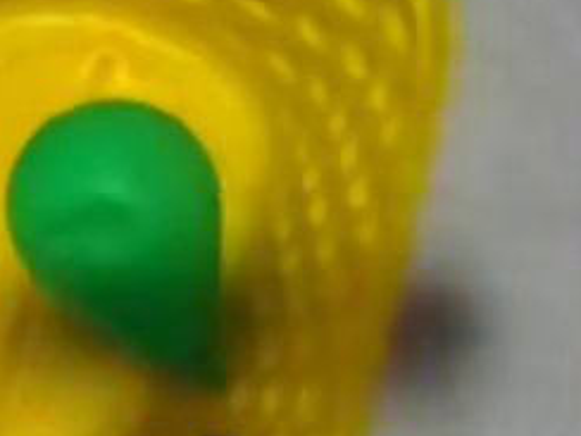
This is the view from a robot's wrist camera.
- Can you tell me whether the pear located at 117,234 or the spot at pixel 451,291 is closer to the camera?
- the pear located at 117,234
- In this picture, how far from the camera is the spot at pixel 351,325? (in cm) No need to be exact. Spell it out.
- twenty-one centimetres
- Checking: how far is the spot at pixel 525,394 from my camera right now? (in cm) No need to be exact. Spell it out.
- thirty-one centimetres
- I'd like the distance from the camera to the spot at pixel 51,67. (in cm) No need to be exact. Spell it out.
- thirty-one centimetres
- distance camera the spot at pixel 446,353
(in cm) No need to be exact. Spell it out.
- thirty-one centimetres
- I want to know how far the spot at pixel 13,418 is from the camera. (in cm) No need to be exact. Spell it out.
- twenty-eight centimetres
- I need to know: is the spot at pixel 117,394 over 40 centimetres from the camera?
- no
